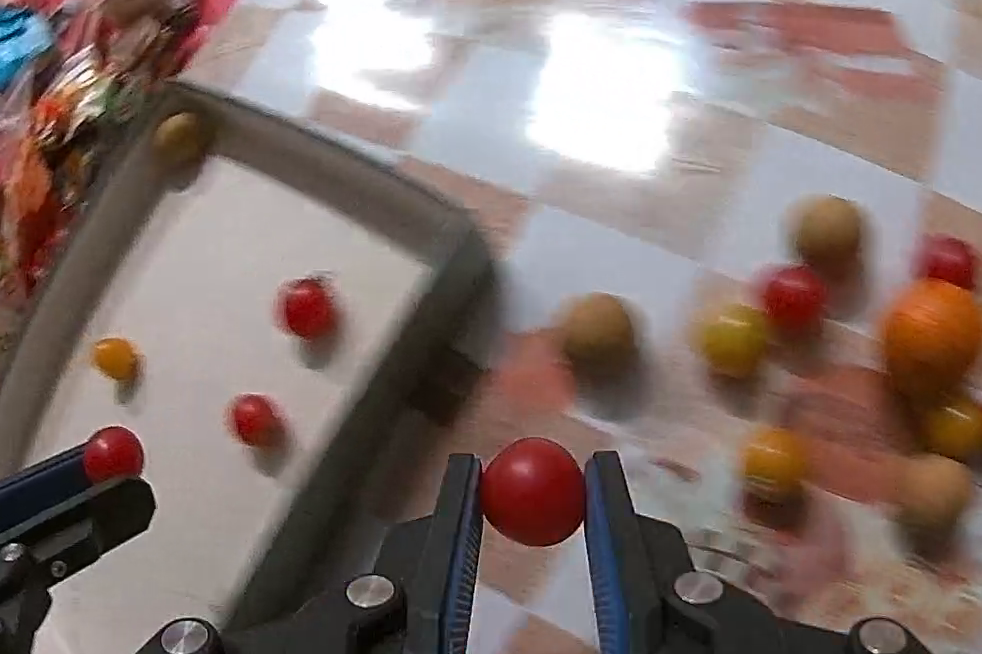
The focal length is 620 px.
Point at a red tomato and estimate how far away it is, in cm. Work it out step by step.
Location: (530, 492)
Edge pixels: (532, 438), (532, 546)
Size in the image = 546 − 438 = 108 px
Physical size ≈ 2.1 cm
Distance = focal length × physical size / size in the image = 620 × 2.1 / 108 = 12.1 cm
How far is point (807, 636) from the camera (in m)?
0.069
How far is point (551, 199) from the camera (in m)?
0.222
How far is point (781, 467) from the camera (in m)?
0.158
